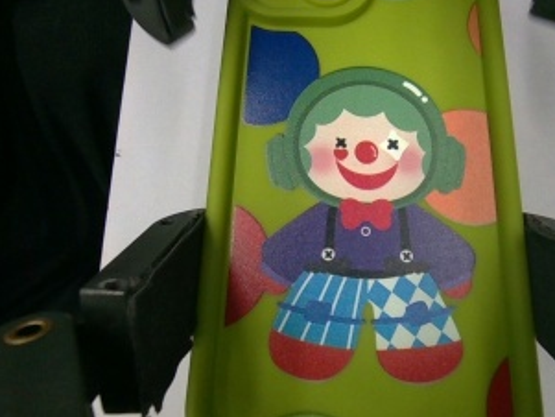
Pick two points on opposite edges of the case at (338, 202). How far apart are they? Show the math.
Physical size ~ 6.4 cm
Edges: (209, 202), (519, 202)
Size in the image = 519 - 209 = 310 px
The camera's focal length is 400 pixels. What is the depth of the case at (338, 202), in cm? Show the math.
Distance from the camera = focal length * physical size / size in the image = 400 * 6.4 / 310 = 8.3 cm
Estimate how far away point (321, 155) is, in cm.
8.5
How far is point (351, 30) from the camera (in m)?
0.095
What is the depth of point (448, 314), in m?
0.076
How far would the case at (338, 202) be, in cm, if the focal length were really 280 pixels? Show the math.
Distance from the camera = focal length * physical size / size in the image = 280 * 6.4 / 310 = 5.8 cm
